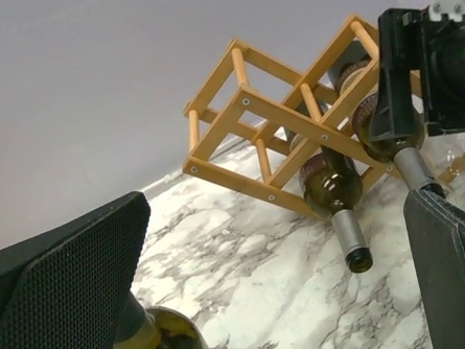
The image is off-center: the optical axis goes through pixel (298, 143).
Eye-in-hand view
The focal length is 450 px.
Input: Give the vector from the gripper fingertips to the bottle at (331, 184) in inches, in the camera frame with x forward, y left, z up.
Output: [15.0, -1.9, -1.1]
